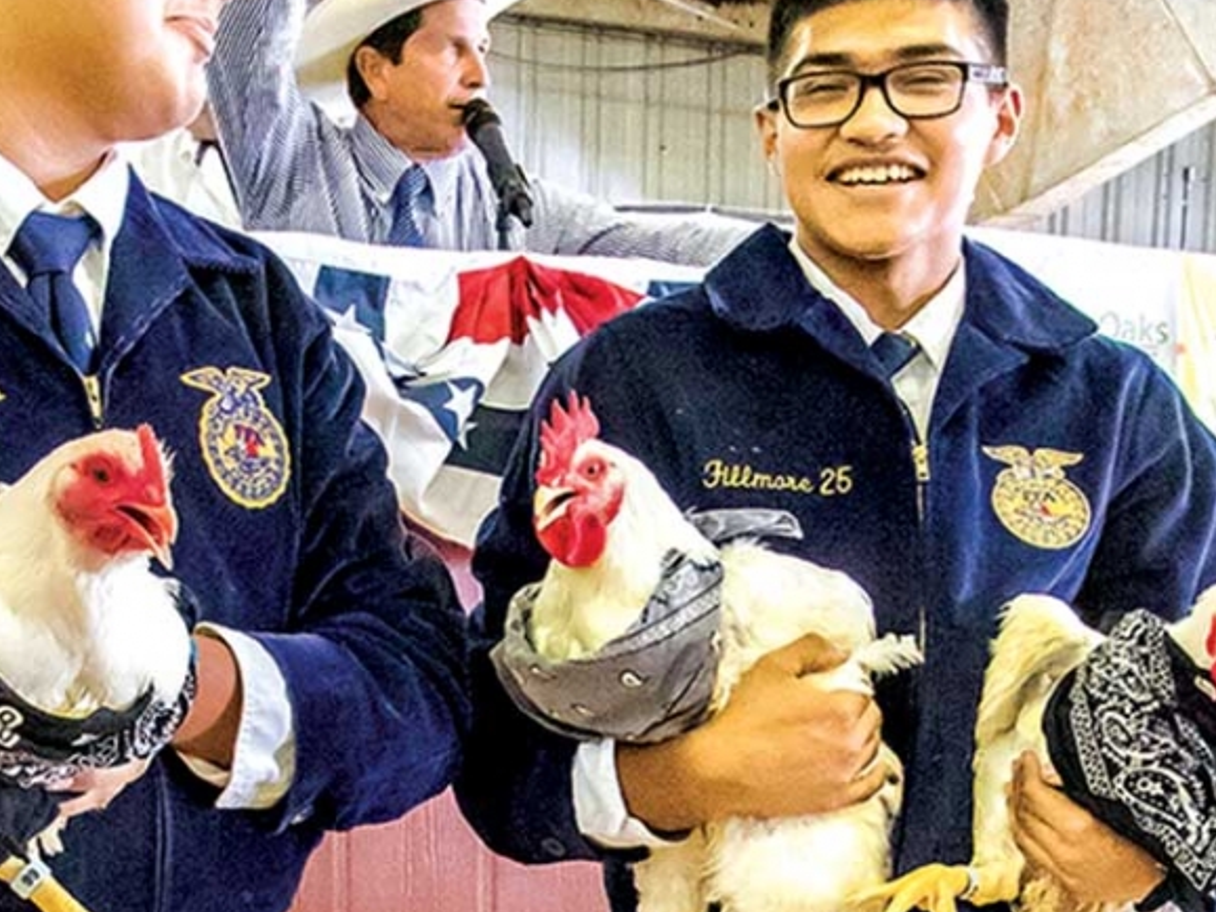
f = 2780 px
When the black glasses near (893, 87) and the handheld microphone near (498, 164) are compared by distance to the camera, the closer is the black glasses.
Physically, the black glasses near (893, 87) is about 0.16 m in length.
